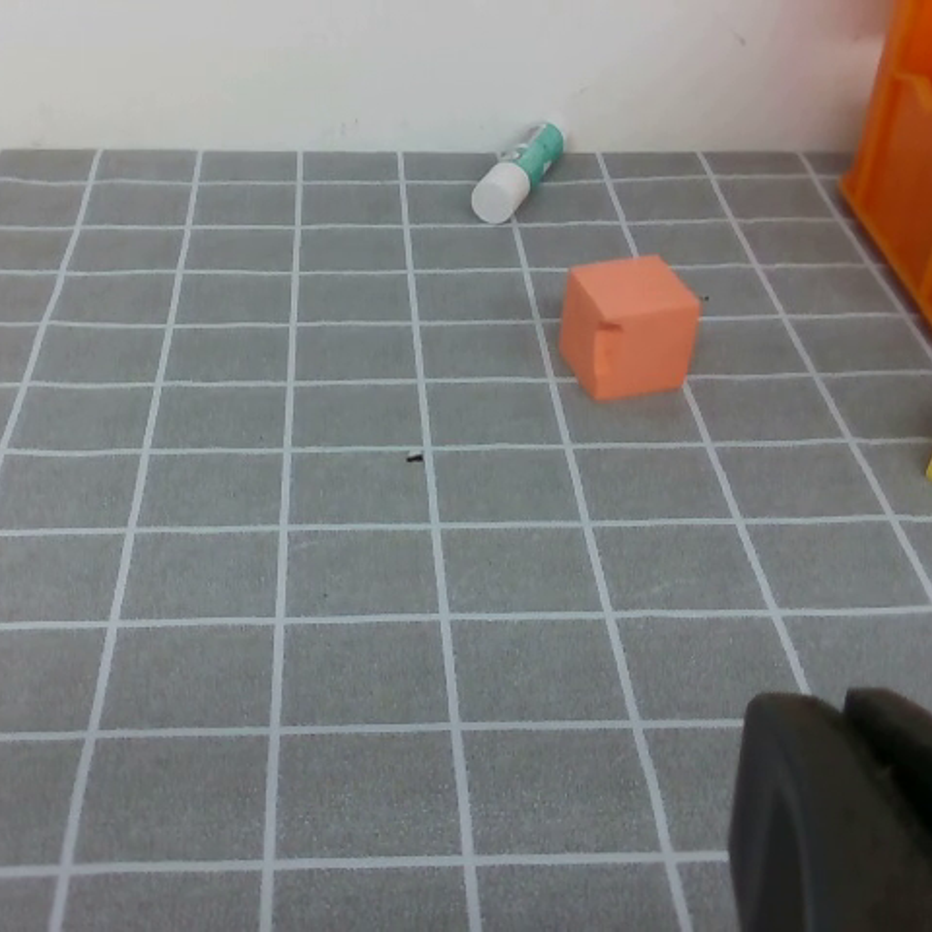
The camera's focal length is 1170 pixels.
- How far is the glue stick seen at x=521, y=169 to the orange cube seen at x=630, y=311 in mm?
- It comes to 148 mm.
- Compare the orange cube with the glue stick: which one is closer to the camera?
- The orange cube, by the look of it.
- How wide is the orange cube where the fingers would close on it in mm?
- About 51 mm.
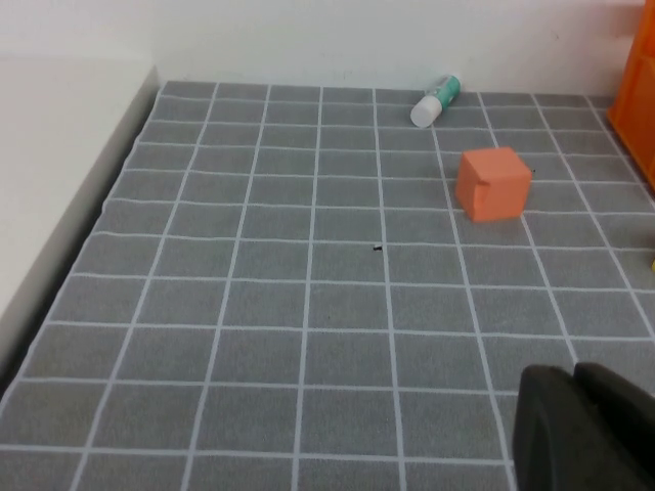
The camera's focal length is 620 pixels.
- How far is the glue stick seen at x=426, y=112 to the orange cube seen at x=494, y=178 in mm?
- It comes to 138 mm.
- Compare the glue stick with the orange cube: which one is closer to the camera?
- The orange cube, by the look of it.
